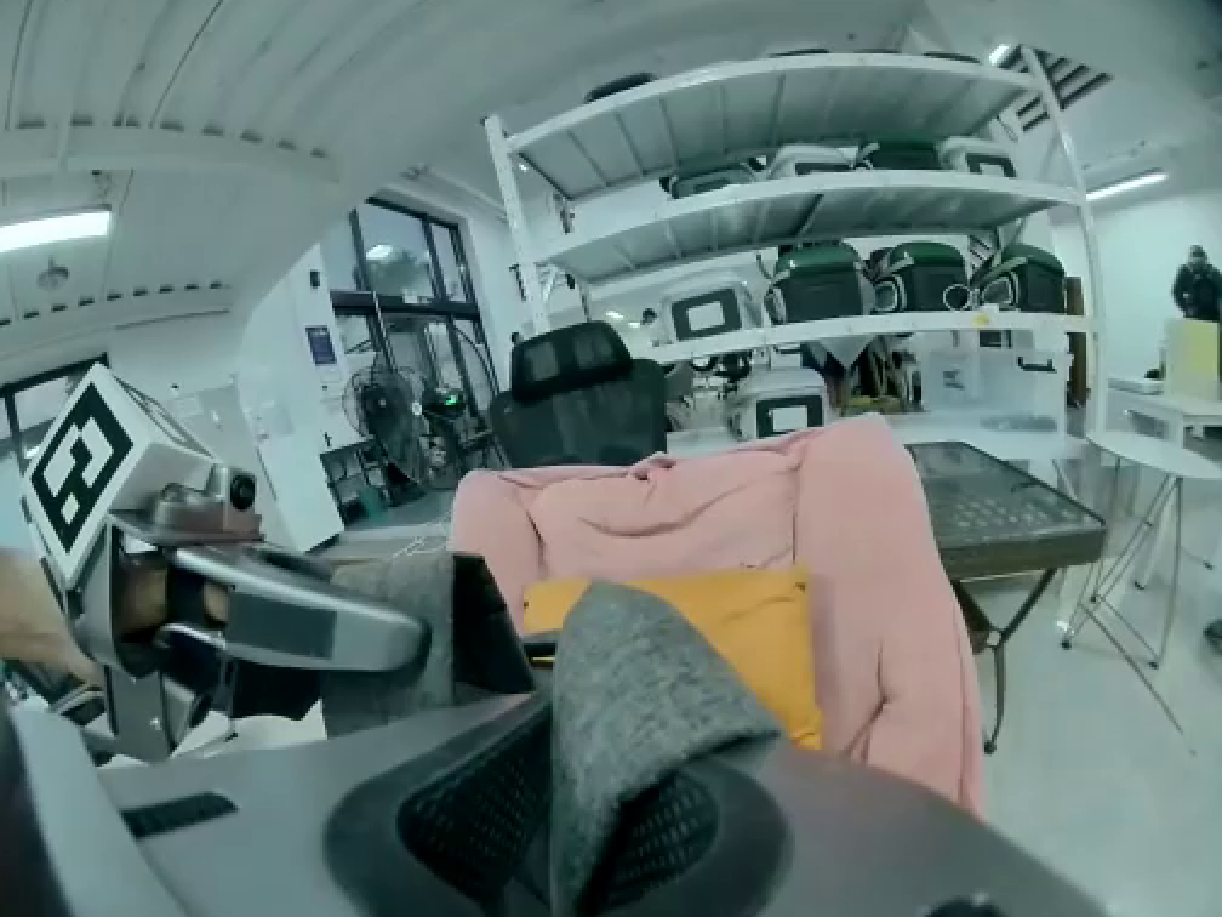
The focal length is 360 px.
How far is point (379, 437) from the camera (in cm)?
382.9
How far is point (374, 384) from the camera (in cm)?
392.4
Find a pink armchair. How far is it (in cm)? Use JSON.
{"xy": [830, 500], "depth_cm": 38.3}
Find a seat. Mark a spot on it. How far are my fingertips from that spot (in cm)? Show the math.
Where the fingertips would meet: pixel (547, 686), depth ≈ 10.7 cm
Seat: pixel (580, 401), depth ≈ 105.9 cm
Ahead = object depth - fingertip depth = 105.9 - 10.7 = 95.2 cm
Right of the fingertips ≈ 3.7 cm
Down from the fingertips ≈ -38.9 cm
Distance = √(ahead² + right² + down²) = √(95.2² + 3.7² + (-38.9)²) = 102.9 cm
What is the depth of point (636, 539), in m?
0.491
